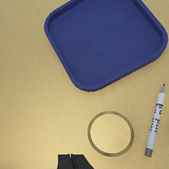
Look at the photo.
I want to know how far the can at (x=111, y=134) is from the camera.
about 24.7 cm
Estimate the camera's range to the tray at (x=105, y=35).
about 42.8 cm
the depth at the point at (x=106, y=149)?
about 24.2 cm
